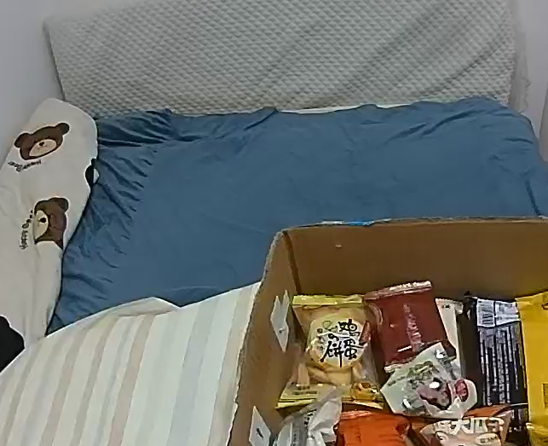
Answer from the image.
Input: Give the pixel coordinates of a black pack.
Output: (488, 349)
Input: Is the spot at (265, 81) or is the spot at (458, 312) the farther one from the camera?
Output: The spot at (265, 81) is further away.
Input: what is distance of the spot at (278, 168) to the camera
I need it in m.
Output: It's 1.42 m away.
Input: Estimate depth: the white headboard cushion near (279, 41). I need it in m.
Output: 1.62 m.
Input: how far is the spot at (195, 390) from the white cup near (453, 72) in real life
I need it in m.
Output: This image doesn't seem to have a white cup in it.
Input: Estimate depth: the blue sheet near (307, 183). I need it in m.
Output: Roughly 1.34 m from the viewpoint.
